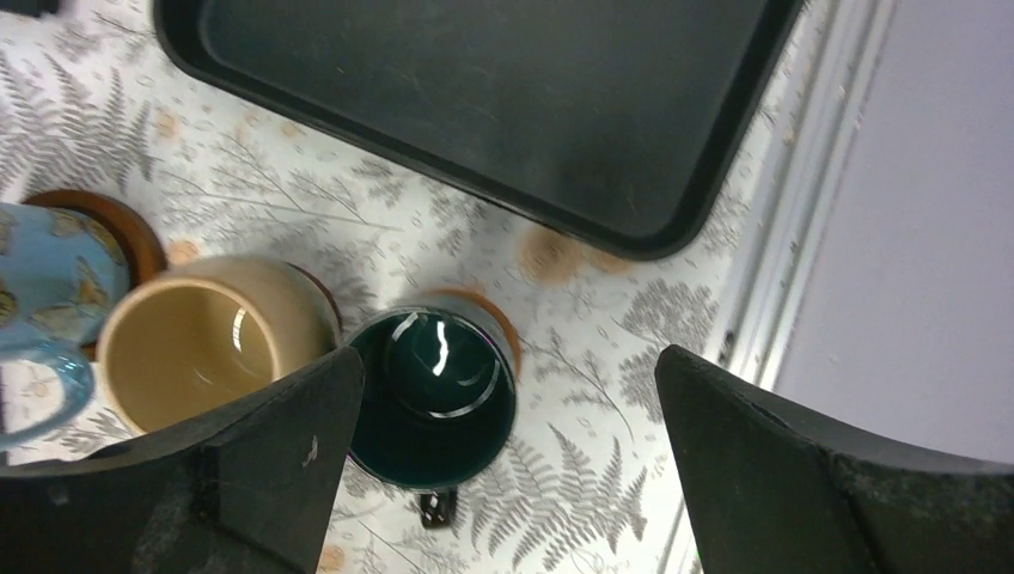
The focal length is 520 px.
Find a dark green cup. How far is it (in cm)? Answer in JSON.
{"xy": [438, 346], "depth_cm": 32.2}
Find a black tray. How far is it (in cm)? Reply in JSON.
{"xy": [572, 107], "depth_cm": 31.4}
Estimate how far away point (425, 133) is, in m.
0.32
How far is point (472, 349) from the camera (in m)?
0.32
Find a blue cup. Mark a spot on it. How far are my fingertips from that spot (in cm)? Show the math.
Where the fingertips would meet: at (509, 356), depth ≈ 14.9 cm
Blue cup: at (65, 274), depth ≈ 27.0 cm
Ahead = object depth - fingertip depth = 27.0 - 14.9 = 12.1 cm
Right of the fingertips ≈ -23.5 cm
Down from the fingertips ≈ -2.8 cm
Total distance = √(ahead² + right² + down²) = √(12.1² + (-23.5)² + (-2.8)²) = 26.6 cm
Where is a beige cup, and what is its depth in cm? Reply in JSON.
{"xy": [226, 322], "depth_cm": 30.3}
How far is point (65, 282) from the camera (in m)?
0.27
